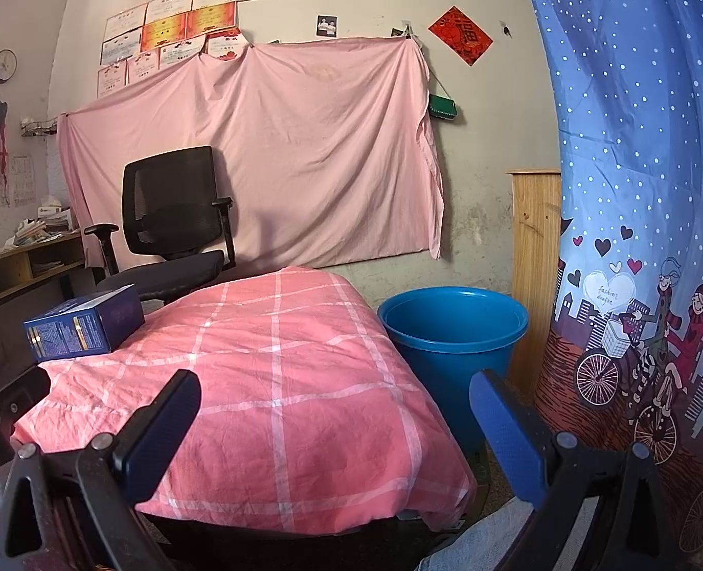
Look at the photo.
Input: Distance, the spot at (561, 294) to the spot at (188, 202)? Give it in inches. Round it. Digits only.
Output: 53
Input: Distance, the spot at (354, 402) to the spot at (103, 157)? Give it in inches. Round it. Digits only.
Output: 66
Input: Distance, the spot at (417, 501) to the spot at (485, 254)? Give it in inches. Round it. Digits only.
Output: 66
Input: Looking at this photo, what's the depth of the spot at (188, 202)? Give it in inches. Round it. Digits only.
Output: 47
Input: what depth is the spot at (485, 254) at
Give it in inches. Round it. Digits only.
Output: 66
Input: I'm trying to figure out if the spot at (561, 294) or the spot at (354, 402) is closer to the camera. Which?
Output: spot at (354, 402)
